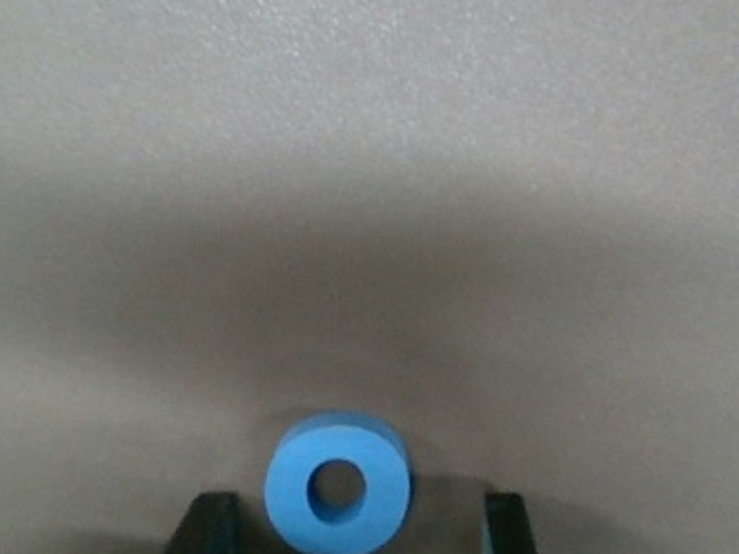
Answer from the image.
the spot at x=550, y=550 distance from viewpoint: 16.3cm
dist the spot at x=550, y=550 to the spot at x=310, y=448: 5.0cm
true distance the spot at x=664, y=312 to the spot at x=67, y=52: 11.5cm
